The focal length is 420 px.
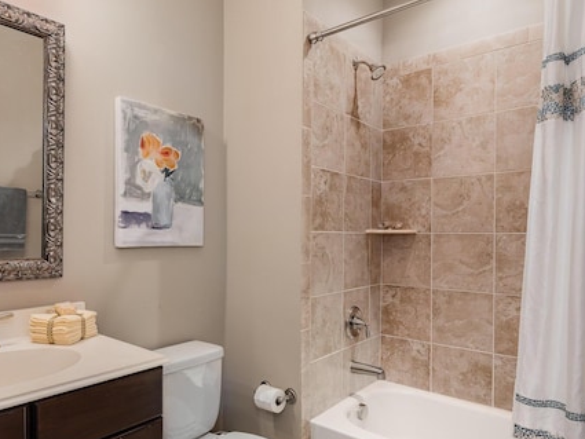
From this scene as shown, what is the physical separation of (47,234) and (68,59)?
26.2 inches

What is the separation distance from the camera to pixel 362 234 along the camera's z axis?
2.39 metres

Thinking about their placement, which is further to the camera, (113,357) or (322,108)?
(322,108)

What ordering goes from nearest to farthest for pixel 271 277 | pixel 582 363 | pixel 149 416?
pixel 149 416
pixel 582 363
pixel 271 277

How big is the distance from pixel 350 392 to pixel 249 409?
0.56 meters

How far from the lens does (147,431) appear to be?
1181 millimetres

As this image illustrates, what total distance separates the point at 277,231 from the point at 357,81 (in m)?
0.98

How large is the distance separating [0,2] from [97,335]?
1187 mm

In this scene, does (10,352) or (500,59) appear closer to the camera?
(10,352)

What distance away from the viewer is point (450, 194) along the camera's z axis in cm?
236

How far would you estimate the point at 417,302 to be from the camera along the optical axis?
244 cm

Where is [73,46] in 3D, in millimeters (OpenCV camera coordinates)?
(-835, -659, 1547)

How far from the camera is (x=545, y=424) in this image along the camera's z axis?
1.46 metres

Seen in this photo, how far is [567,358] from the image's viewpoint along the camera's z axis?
4.67 ft

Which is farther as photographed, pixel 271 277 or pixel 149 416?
pixel 271 277

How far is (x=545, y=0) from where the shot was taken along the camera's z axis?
1.64m

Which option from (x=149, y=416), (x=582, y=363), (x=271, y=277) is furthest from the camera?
(x=271, y=277)

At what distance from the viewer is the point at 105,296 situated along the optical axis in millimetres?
1620

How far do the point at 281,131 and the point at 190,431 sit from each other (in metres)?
1.37

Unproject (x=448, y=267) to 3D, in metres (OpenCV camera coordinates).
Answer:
(0.83, 0.27, 2.35)

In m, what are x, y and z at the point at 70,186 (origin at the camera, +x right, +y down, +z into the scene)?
(-0.84, -0.13, 1.52)

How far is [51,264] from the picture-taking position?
1.44 metres

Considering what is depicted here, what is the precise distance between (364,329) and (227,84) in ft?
4.89
